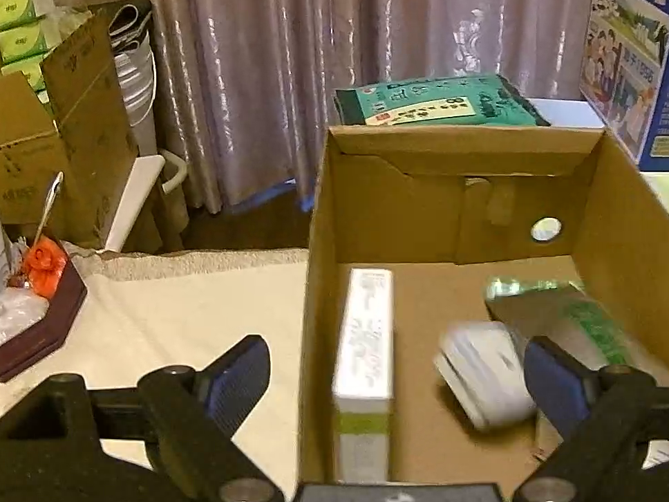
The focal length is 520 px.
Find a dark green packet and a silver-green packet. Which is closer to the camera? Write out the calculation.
Dark green packet: at (437, 98), depth ~ 56.6 cm
Silver-green packet: at (569, 318), depth ~ 30.8 cm
Depths: 30.8 < 56.6
Answer: silver-green packet
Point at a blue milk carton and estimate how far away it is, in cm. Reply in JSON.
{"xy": [666, 32], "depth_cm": 46.1}
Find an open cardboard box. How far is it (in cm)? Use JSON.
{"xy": [632, 220], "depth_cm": 32.8}
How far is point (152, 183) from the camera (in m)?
1.135
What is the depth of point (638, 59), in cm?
53.0
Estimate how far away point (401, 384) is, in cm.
33.6
